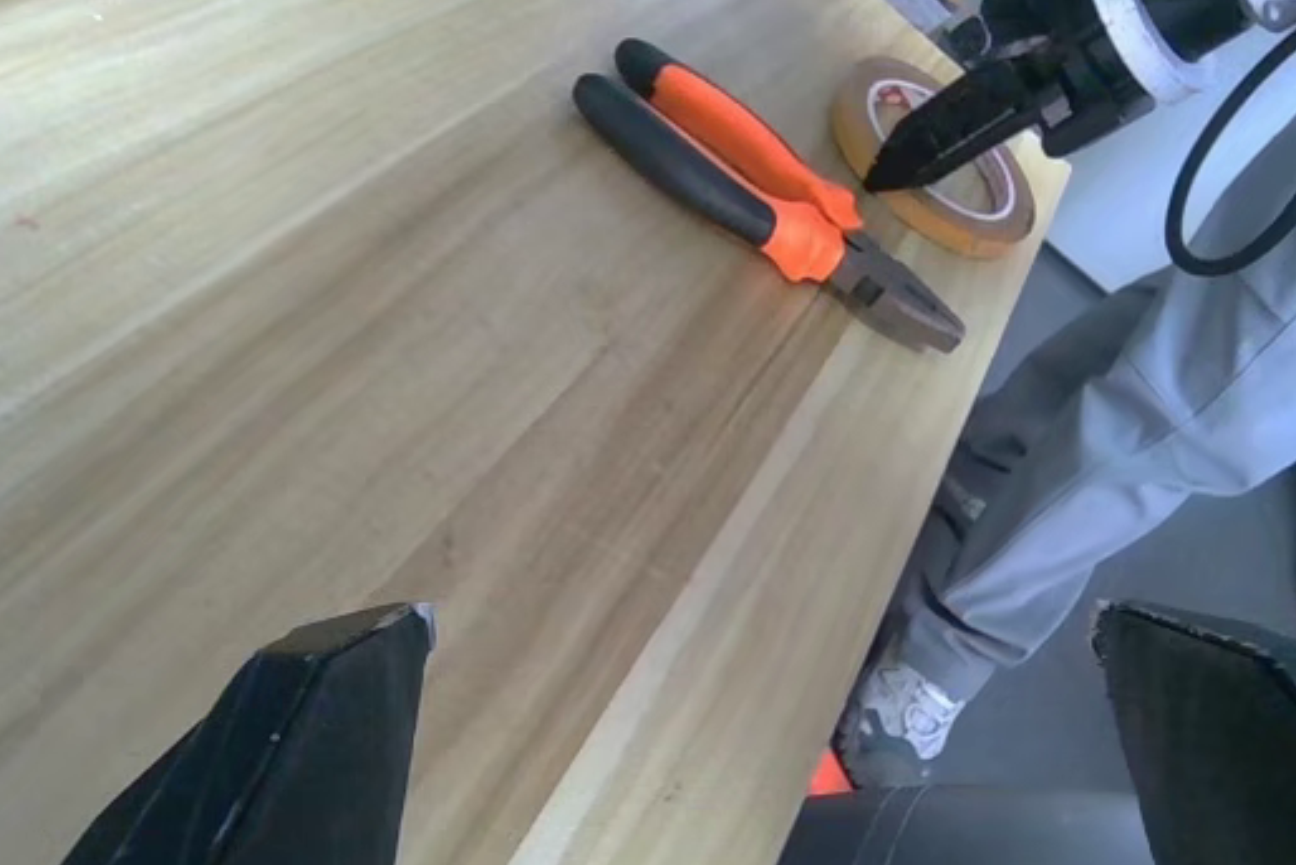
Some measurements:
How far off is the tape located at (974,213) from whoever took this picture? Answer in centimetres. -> 40.7 cm.
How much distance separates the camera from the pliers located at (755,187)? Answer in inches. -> 14.0 in.
